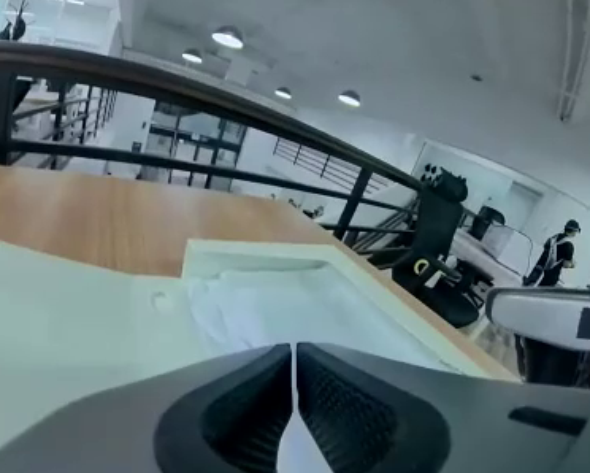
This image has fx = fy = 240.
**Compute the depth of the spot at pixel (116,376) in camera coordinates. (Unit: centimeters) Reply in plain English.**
Seen from the camera, the spot at pixel (116,376) lies at a depth of 13.7 centimeters.

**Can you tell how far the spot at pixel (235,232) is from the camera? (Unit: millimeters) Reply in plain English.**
From where the picture was taken, the spot at pixel (235,232) is about 447 millimeters away.

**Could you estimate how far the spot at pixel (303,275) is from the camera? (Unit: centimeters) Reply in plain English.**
The z-distance from the camera to the spot at pixel (303,275) is 34.8 centimeters.

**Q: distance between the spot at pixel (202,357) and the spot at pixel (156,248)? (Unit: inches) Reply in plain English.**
The spot at pixel (202,357) and the spot at pixel (156,248) are 7.3 inches apart.

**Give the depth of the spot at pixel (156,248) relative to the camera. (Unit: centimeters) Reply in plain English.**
The spot at pixel (156,248) appears at a camera distance of 30.6 centimeters.

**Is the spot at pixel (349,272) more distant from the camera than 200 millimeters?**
yes

